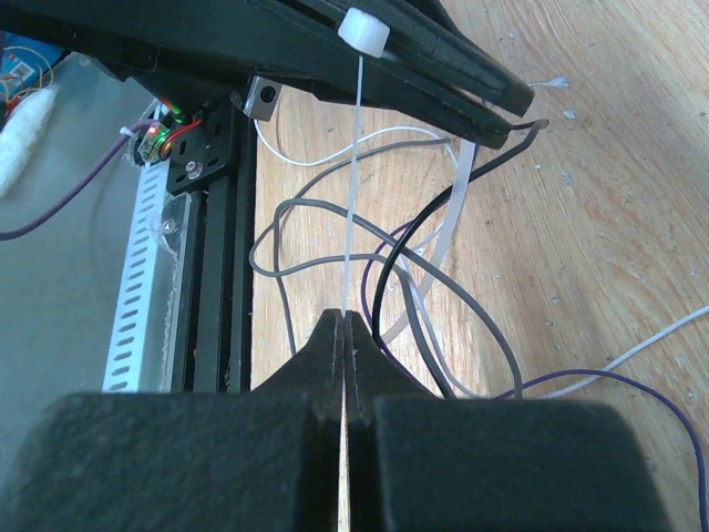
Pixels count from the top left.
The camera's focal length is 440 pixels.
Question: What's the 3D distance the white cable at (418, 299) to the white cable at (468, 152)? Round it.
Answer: They're about 9 centimeters apart.

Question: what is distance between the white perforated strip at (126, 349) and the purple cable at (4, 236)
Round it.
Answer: Close to 32 centimeters.

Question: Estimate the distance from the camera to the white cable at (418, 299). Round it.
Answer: Approximately 23 centimeters.

